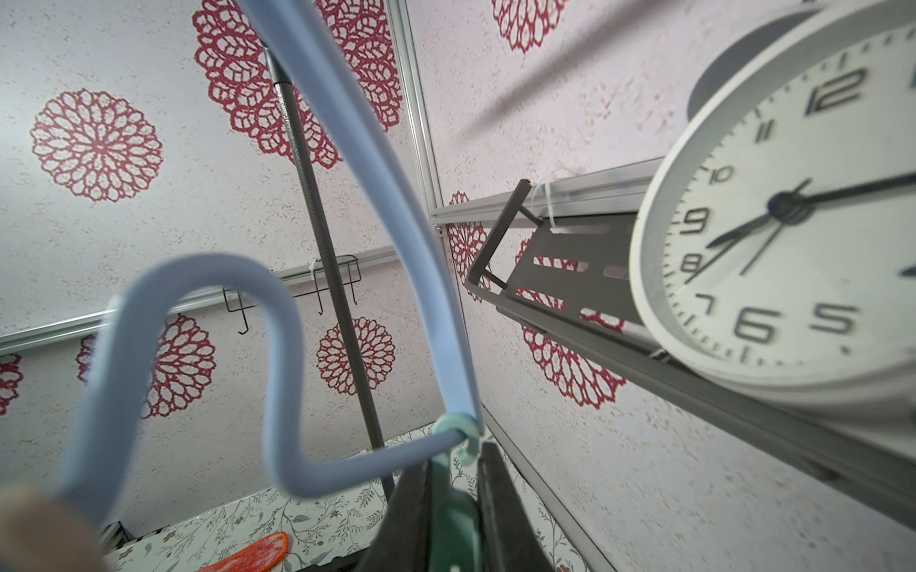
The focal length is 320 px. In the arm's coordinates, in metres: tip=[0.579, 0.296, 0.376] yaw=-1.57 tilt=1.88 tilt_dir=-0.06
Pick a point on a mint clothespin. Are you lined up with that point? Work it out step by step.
Mint clothespin: pixel (453, 517)
Spot straight below the gripper: (456, 462)
Error right in the image ≈ 0.001 m
Error up in the image ≈ -0.026 m
Image right, in the arm's axes = (cos(yaw), sin(yaw)) = (cos(-1.57), sin(-1.57)) = (0.001, -1.000)
Image up, in the arm's axes = (-sin(yaw), cos(yaw)) = (1.000, 0.001)
Move = error right × image right + error up × image up = 0.001 × (0.001, -1.000) + (-0.026) × (1.000, 0.001) = (-0.026, -0.001) m
Target = tip + move = (0.579, 0.296) + (-0.026, -0.001) = (0.553, 0.295) m
Length of the move = √((-0.026)² + (-0.001)²) = 0.026 m
Lined up (within 0.02 m)? 0.026 ≥ 0.02, so no
